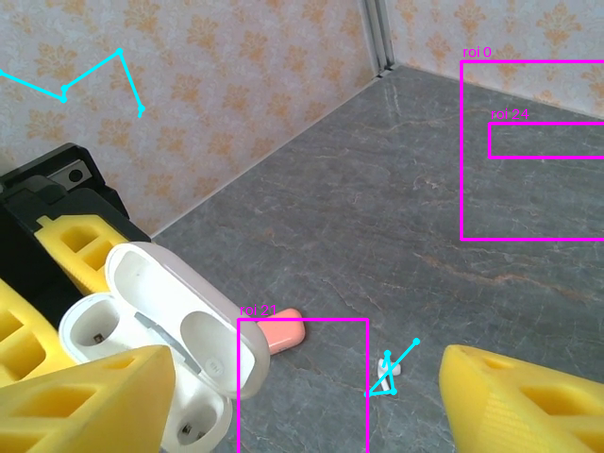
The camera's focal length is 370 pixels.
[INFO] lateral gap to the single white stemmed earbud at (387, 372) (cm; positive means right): 8
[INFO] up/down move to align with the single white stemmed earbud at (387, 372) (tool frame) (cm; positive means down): 22
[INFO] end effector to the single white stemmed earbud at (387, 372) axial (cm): 19
